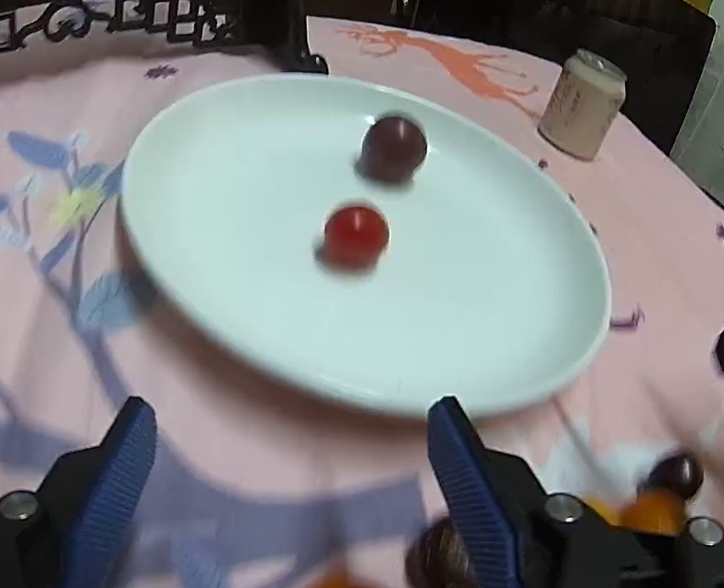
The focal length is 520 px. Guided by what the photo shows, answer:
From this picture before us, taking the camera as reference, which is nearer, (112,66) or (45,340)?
(45,340)

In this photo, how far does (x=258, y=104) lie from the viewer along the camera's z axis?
1.017ft

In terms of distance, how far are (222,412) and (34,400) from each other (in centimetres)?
7.3

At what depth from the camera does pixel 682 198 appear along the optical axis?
1.521 feet

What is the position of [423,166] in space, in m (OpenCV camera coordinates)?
(0.043, -0.085, 0.344)

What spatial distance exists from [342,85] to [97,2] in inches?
7.75

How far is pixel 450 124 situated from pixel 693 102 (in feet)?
5.060

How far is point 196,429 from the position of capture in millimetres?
179

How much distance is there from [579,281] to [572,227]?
44mm

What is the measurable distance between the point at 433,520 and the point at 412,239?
156 mm

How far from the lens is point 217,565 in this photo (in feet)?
0.489

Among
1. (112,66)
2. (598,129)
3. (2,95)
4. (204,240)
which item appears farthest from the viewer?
(598,129)

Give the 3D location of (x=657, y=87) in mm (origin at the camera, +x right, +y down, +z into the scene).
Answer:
(917, -598, 1308)

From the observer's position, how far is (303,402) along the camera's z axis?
202 millimetres

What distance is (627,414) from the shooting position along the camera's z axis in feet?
0.809

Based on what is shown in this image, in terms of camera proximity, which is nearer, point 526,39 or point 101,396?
point 101,396

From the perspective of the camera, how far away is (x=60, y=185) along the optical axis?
0.246 m

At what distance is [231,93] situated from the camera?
0.296 metres

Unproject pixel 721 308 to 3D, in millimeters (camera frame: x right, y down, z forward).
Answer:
(290, 15, 345)

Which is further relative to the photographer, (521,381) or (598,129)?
(598,129)

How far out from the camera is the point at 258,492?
0.562 ft

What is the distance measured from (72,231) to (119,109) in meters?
0.132

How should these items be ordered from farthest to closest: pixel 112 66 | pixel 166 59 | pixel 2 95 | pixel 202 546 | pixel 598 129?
pixel 598 129 → pixel 166 59 → pixel 112 66 → pixel 2 95 → pixel 202 546
